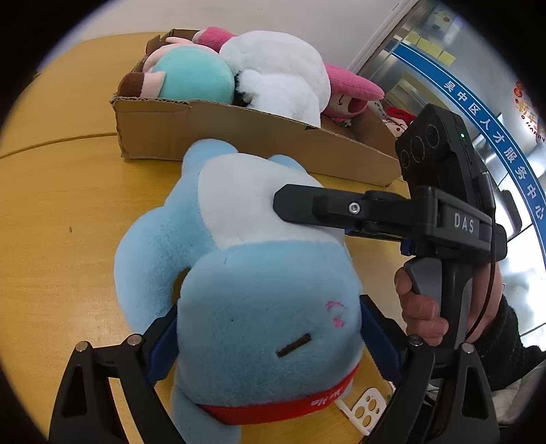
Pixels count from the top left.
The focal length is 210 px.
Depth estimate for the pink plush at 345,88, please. 10.9 inches
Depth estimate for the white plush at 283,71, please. 6.8 inches
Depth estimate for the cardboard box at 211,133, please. 6.5 inches
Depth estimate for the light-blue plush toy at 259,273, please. 3.4 inches
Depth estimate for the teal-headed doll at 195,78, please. 5.2 inches
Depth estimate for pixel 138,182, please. 6.9 inches
